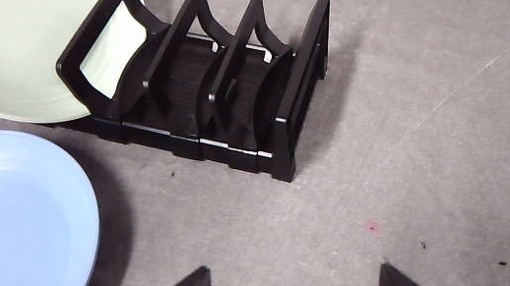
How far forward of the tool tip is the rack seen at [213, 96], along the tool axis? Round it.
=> It's 18 cm.
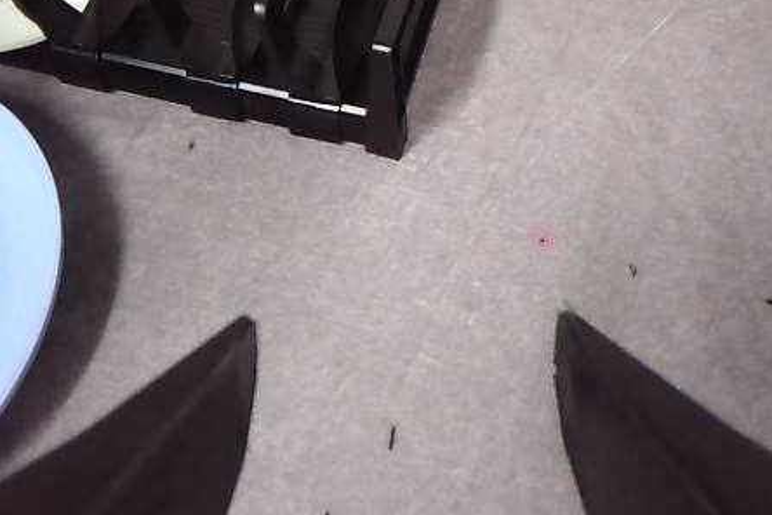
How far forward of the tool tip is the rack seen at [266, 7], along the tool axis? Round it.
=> It's 18 cm.
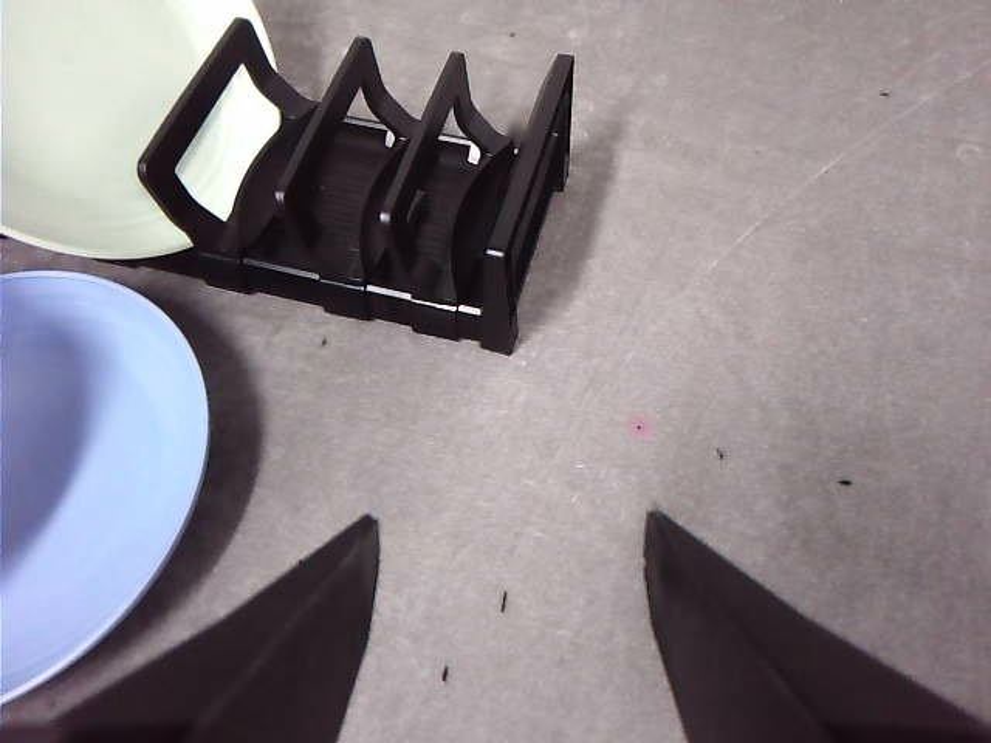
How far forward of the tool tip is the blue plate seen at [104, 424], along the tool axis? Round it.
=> It's 18 cm.
